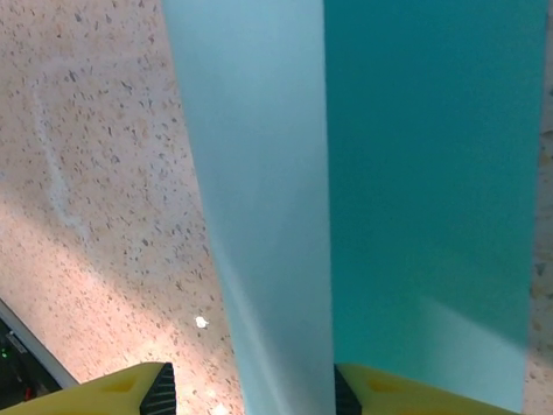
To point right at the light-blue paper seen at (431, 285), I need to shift 1.5in to the right and 0.7in up.
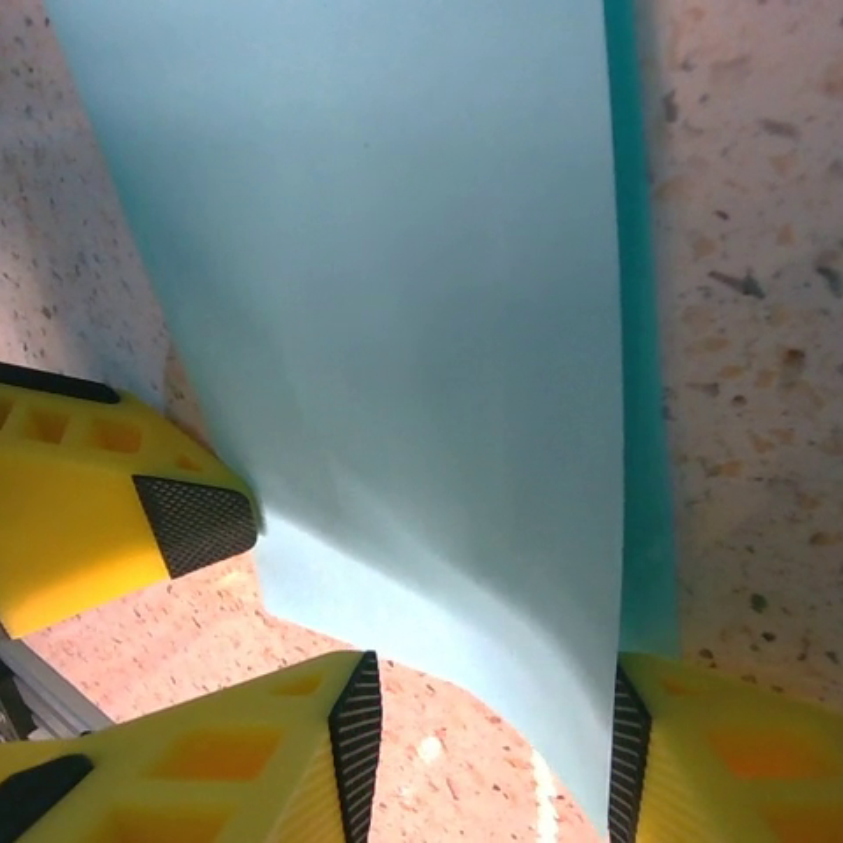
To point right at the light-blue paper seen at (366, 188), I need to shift 0.6in to the left and 2.4in up.
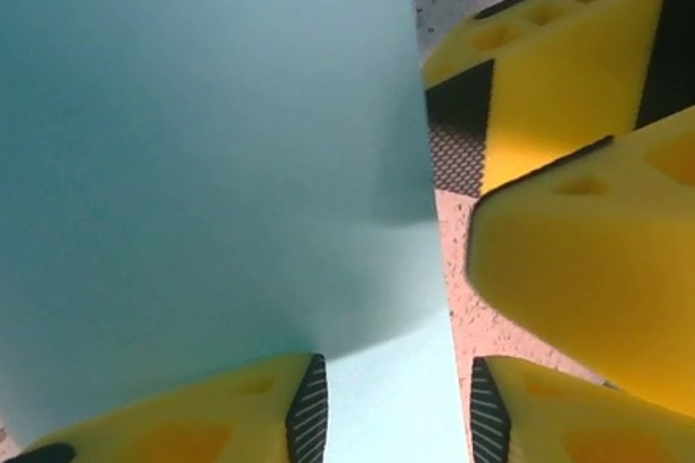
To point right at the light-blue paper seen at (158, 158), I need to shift 1.1in to the left and 1.6in up.
